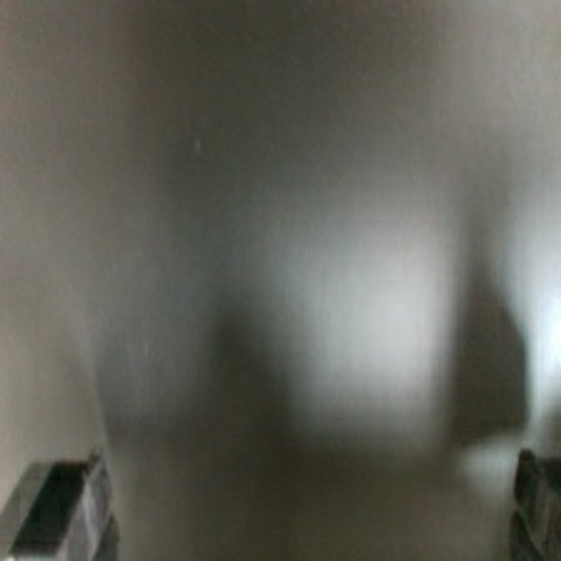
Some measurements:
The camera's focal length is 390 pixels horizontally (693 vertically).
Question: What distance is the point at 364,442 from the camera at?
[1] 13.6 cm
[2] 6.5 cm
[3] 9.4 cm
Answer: 3

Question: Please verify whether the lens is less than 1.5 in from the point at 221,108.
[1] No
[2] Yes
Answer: 1

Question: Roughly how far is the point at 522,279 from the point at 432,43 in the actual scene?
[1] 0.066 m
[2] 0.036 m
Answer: 2

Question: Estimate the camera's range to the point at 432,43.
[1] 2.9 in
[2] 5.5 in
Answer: 1

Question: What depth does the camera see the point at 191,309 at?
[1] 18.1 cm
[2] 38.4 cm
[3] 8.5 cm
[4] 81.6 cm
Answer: 3

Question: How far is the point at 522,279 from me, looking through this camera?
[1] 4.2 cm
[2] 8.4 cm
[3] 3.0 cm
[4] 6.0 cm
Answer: 2

